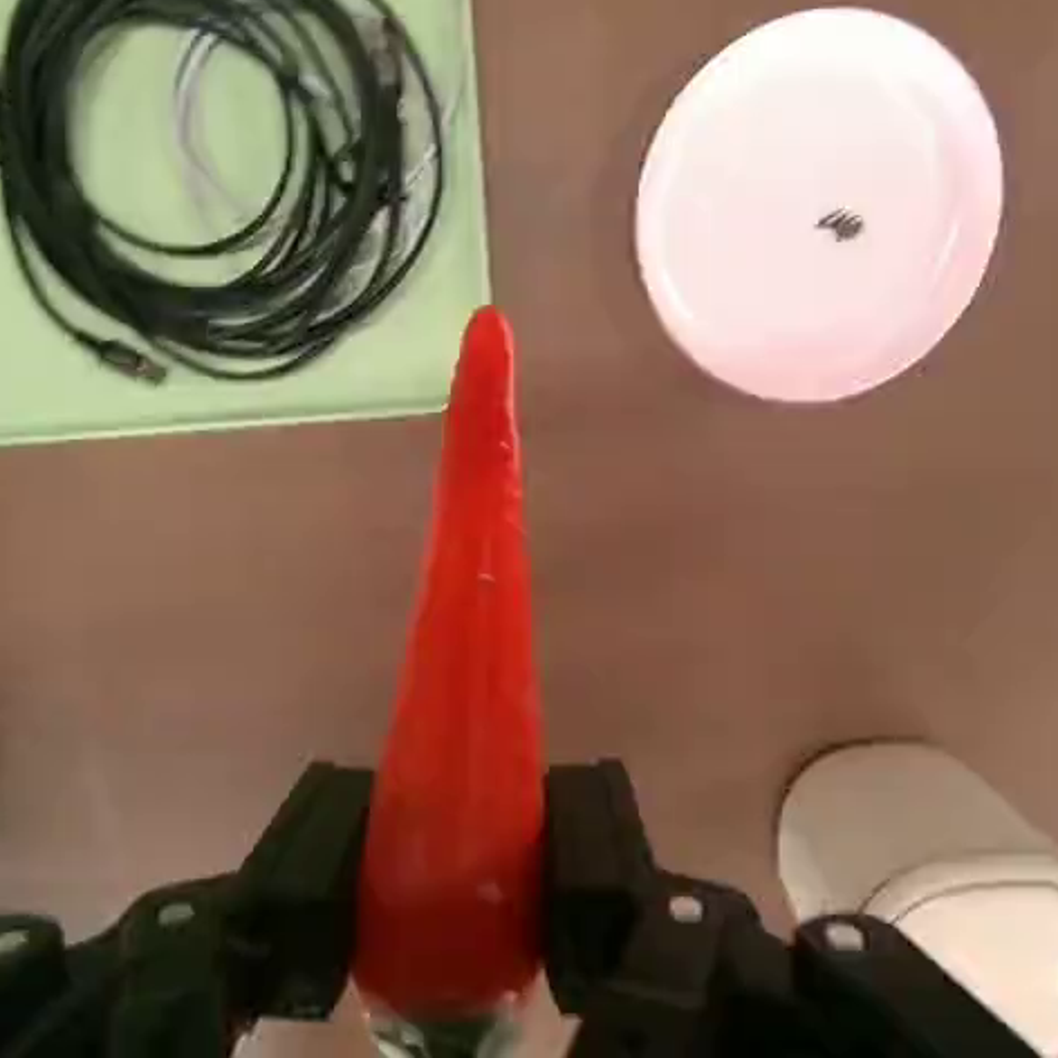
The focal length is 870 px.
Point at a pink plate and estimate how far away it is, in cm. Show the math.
Location: (819, 193)
Edge pixels: (637, 205), (1000, 205)
Apparent size = 1000 − 637 = 363 px
Actual size ≈ 18.5 cm
Distance from the camera = focal length × actual size ÷ apparent size = 870 × 18.5 ÷ 363 = 44.3 cm
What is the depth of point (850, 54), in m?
0.415
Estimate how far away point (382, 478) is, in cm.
46.9
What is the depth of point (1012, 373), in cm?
47.4
